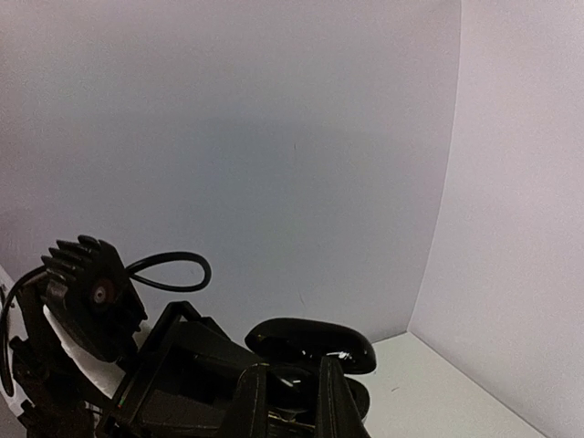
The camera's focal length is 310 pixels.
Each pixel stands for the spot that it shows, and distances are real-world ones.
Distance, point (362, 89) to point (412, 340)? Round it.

The direct distance between point (362, 89) and point (412, 340) works out to 61 cm.

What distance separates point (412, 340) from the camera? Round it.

Point (412, 340) lies at roughly 72 cm from the camera.

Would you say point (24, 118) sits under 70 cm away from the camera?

Yes

